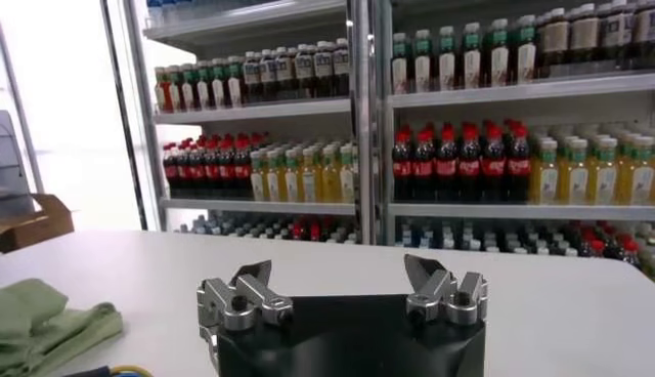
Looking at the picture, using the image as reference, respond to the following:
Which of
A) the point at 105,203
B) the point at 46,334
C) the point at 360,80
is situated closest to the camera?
the point at 46,334

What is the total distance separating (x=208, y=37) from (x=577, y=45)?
1293 mm

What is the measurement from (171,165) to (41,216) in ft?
5.644

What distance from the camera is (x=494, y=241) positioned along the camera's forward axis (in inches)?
44.26

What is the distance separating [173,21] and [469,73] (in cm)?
112.9

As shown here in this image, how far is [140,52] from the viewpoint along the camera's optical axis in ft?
6.679

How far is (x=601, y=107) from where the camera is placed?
117.2 centimetres

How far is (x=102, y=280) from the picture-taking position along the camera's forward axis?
566mm

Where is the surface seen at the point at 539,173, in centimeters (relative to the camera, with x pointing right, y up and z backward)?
(61.6, 4.8, -98.2)

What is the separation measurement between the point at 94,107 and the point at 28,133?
2.321 ft

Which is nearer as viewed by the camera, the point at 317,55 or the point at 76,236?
the point at 76,236

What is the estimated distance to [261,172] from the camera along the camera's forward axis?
4.189 feet

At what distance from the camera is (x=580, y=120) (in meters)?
1.201

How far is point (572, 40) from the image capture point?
92.6cm

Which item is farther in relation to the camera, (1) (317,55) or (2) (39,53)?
(2) (39,53)

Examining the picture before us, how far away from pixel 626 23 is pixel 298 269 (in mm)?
1056

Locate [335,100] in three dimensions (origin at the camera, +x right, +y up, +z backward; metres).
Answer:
(0.014, 0.302, -1.141)

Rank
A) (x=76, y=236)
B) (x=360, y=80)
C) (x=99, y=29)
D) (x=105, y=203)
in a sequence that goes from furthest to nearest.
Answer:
(x=105, y=203) → (x=99, y=29) → (x=360, y=80) → (x=76, y=236)

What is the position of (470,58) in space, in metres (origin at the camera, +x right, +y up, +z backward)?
(0.421, 0.396, -1.009)

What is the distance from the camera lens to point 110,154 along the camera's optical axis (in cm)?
229.8

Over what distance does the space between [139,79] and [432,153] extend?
74.78 inches

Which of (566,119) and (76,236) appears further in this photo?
(566,119)

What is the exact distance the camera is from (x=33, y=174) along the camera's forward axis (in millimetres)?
2550
